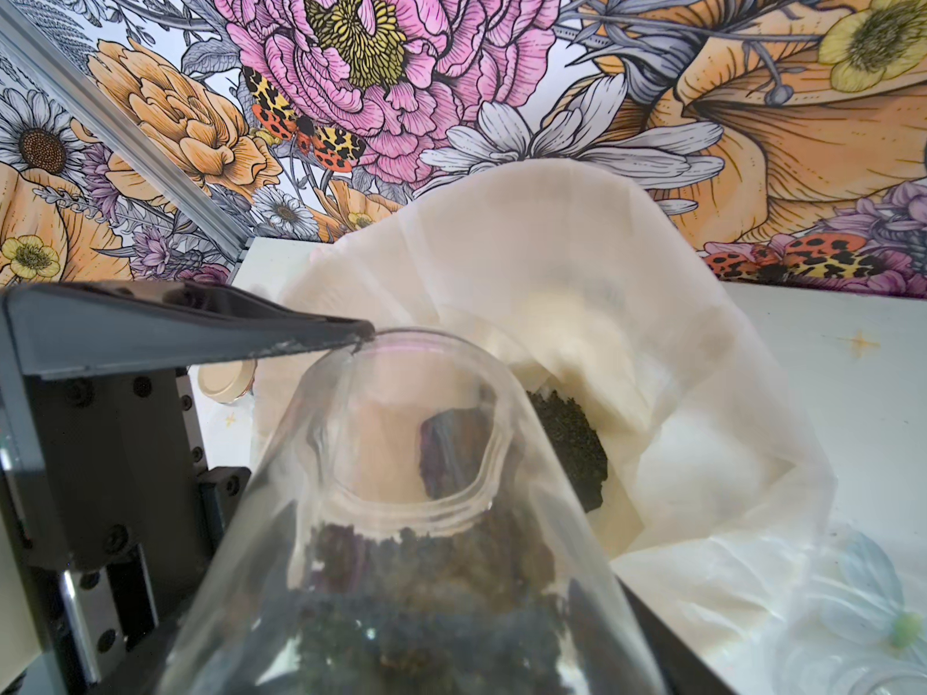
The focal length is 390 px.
**Up or down in the image to point at the bag seen at (554, 252)? Answer in a sentence.**
It has to go up to point at the bag seen at (554, 252).

**Q: lateral offset of the bag seen at (554, 252) from the end effector's fingertips. Round it. Tell me briefly.**
Something like 10 cm right.

**how far forward along the gripper's pointing direction is the bag seen at (554, 252) relative to the finger tips
Round it. Tell me briefly.**
21 cm along the approach axis.

